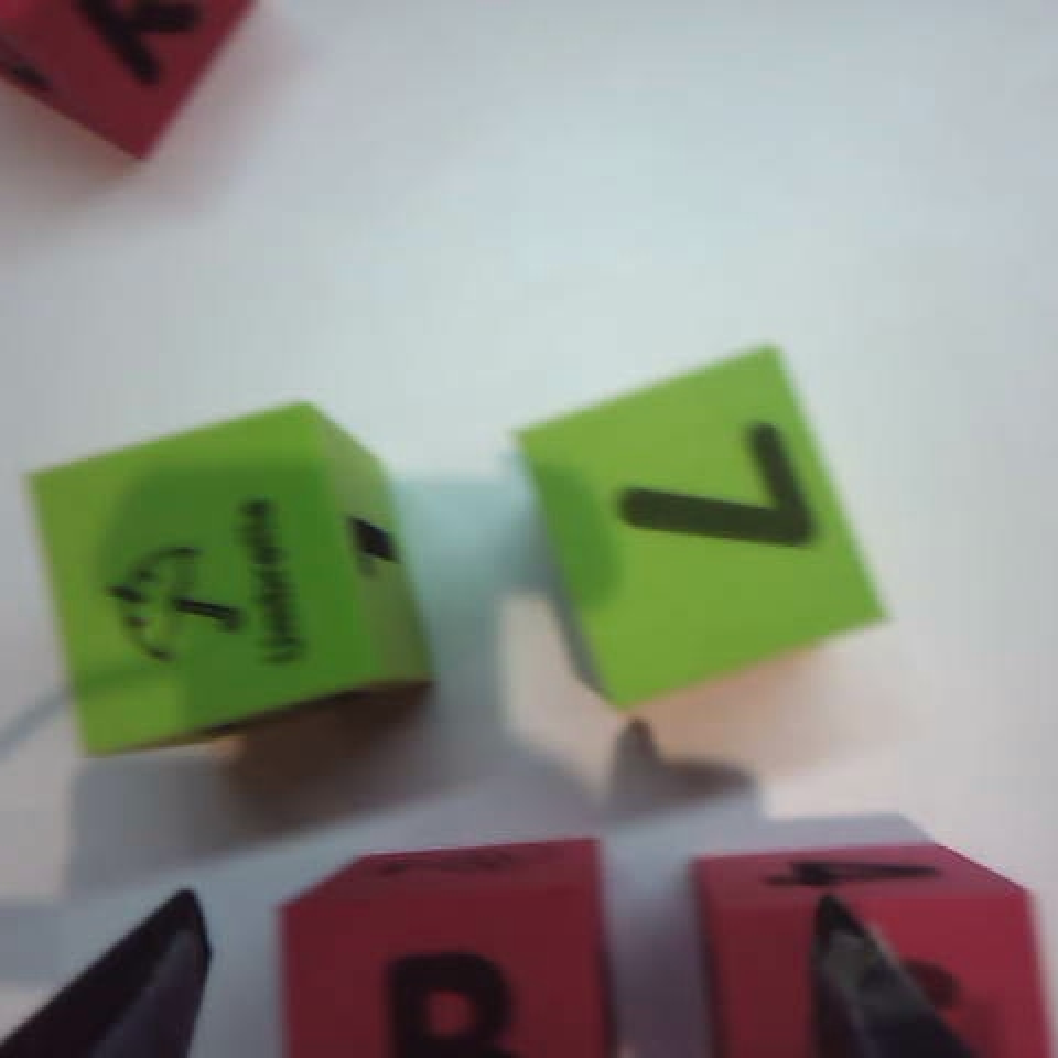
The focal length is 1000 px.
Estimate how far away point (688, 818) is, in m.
0.210
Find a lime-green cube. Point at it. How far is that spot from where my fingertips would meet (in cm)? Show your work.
Where the fingertips would meet: at (502, 932), depth ≈ 9.5 cm
Lime-green cube: at (225, 563), depth ≈ 17.1 cm
Ahead = object depth - fingertip depth = 17.1 - 9.5 = 7.6 cm
Right of the fingertips ≈ -5.5 cm
Down from the fingertips ≈ -3.3 cm
Distance = √(ahead² + right² + down²) = √(7.6² + (-5.5)² + (-3.3)²) = 9.9 cm
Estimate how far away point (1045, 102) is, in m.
0.230
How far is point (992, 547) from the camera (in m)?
0.216
